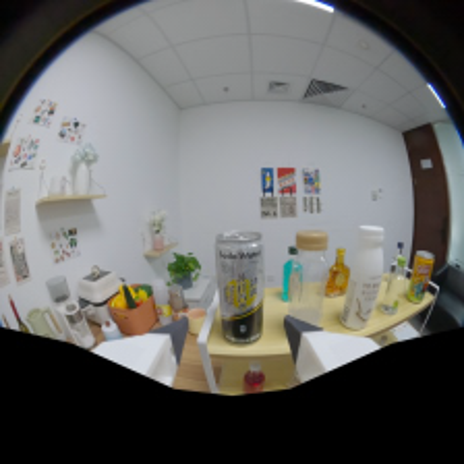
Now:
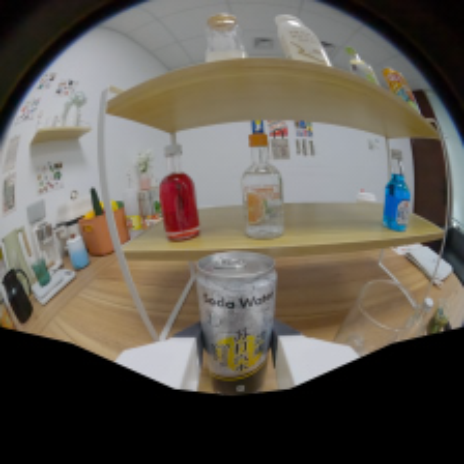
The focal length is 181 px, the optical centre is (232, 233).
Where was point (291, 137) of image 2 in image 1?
[299, 195]
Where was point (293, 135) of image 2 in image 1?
[301, 193]
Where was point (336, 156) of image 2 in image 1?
[341, 211]
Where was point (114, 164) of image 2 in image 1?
[129, 225]
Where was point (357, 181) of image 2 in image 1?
[359, 233]
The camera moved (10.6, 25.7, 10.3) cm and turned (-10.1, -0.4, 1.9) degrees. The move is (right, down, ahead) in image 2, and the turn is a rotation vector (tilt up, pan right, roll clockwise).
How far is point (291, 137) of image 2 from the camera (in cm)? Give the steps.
Same point in image 1: (299, 195)
Lens distortion: too large to triangulate
Depth by eye ≈ 168.0 cm
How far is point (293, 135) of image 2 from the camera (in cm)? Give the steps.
Same point in image 1: (301, 193)
Lens distortion: too large to triangulate
Depth by eye ≈ 166.8 cm
